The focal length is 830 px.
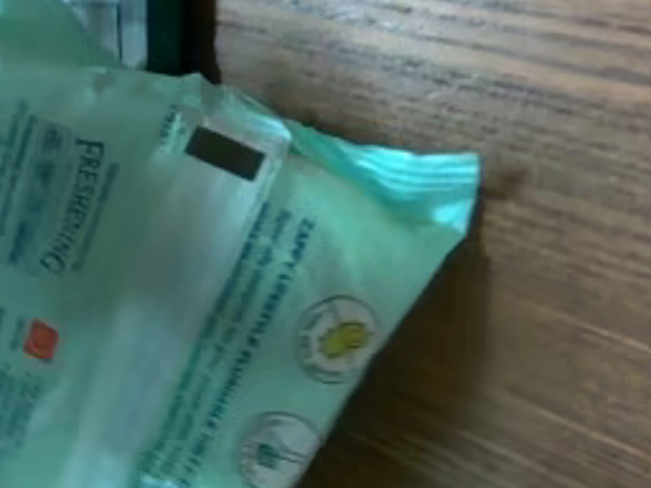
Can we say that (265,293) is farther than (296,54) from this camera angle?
No

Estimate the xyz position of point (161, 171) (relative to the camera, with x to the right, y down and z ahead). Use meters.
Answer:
(-0.024, -0.011, 0.118)

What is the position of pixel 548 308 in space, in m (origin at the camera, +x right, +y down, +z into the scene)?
(0.032, 0.010, 0.125)

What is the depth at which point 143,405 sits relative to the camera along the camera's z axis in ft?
0.414

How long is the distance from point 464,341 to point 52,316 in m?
0.065

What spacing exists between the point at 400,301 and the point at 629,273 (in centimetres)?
3.1

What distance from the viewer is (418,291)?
0.402 feet

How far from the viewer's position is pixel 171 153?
11.7cm

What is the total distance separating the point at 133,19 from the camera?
142 mm

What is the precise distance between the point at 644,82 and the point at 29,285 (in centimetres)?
9.4

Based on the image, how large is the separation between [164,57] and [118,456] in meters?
0.070

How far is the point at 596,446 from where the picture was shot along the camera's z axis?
0.125 m

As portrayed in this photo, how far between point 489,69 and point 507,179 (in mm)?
16

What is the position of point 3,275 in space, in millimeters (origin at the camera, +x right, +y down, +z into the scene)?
(-52, 5, 127)

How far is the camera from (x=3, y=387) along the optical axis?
13.0 centimetres

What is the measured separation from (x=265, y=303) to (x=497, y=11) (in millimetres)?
54

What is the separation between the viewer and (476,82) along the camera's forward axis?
126mm

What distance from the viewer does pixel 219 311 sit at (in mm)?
121

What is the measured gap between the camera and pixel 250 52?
145 mm
